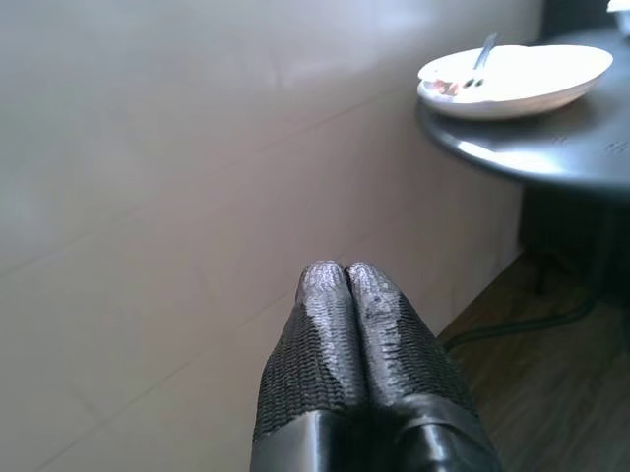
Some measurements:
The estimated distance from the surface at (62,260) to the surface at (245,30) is 32.6 centimetres.
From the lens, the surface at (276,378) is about 6.5 centimetres away.
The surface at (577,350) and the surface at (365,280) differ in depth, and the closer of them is the surface at (365,280).
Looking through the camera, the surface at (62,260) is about 41.3 centimetres away.
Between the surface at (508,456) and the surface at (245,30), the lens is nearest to the surface at (245,30).
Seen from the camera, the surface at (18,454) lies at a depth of 45.2 centimetres.
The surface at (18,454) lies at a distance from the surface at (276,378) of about 55.6 centimetres.
